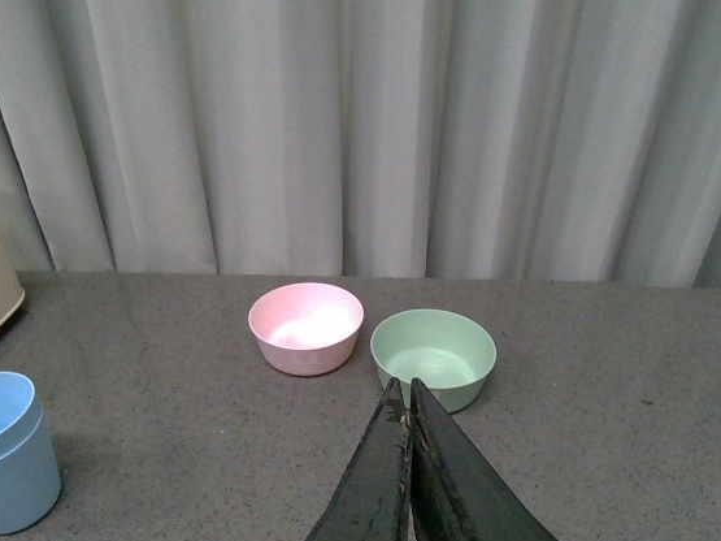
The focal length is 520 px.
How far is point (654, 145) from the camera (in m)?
0.639
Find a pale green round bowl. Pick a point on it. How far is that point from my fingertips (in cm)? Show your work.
Where the fingertips would meet: at (389, 391), depth ≈ 10.0 cm
Pale green round bowl: at (435, 346), depth ≈ 54.7 cm
Ahead = object depth - fingertip depth = 54.7 - 10.0 = 44.7 cm
Right of the fingertips ≈ 8.4 cm
Down from the fingertips ≈ 5.3 cm
Distance = sqrt(ahead^2 + right^2 + down^2) = sqrt(44.7^2 + 8.4^2 + 5.3^2) = 45.8 cm
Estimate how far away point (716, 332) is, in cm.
59.1
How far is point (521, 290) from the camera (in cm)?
67.2
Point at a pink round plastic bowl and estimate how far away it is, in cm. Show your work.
Pixel: (305, 324)
Edges: (251, 329), (357, 329)
Size in the image = 357 - 251 = 106 px
True size ≈ 11.2 cm
Depth = focal length * true size / size in the image = 520 * 11.2 / 106 = 54.9 cm
